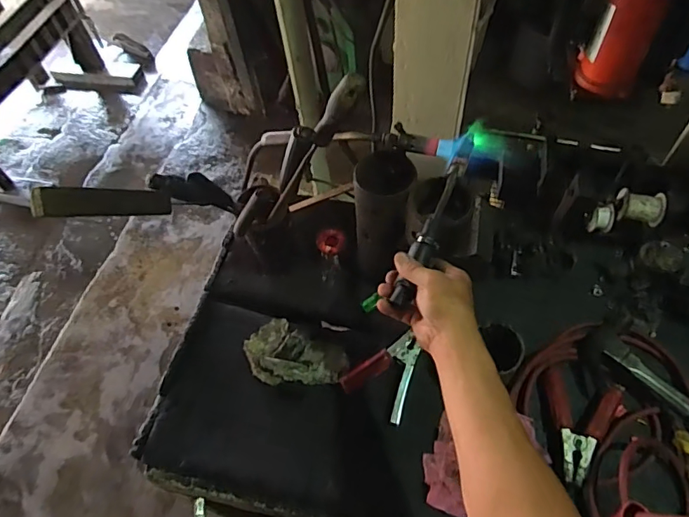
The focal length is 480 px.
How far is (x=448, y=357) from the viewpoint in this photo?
1.602 ft

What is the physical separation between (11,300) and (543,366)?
2.437 m

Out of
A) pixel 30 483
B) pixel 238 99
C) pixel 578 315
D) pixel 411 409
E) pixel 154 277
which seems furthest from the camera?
pixel 238 99

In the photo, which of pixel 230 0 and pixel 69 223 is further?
pixel 69 223

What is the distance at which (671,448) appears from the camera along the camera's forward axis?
0.656 m

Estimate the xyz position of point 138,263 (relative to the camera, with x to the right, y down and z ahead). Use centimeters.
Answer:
(-86.0, 2.3, 202.3)

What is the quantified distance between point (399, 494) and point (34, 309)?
219.3 cm

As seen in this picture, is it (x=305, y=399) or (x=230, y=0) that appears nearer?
(x=305, y=399)

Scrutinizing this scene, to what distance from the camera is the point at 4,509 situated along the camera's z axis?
1.532 metres

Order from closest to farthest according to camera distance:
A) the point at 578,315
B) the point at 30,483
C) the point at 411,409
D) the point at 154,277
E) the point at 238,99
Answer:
the point at 411,409 → the point at 578,315 → the point at 30,483 → the point at 154,277 → the point at 238,99

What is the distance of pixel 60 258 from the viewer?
2.410 metres

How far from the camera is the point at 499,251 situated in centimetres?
83.3

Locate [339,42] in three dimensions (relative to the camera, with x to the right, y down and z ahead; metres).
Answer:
(-0.022, -0.949, 2.109)

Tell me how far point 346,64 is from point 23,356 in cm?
191.7

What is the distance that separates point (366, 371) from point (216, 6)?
1883 mm

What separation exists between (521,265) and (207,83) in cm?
212.1

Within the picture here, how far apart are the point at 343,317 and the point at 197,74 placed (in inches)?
81.54

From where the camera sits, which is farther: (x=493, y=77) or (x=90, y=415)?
(x=493, y=77)

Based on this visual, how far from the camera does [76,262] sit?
240.7cm

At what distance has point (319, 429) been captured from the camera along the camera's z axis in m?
0.734

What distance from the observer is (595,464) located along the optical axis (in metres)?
0.642

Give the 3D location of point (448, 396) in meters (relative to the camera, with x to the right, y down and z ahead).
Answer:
(0.104, 0.139, 0.479)

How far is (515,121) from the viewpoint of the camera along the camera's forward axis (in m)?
2.456
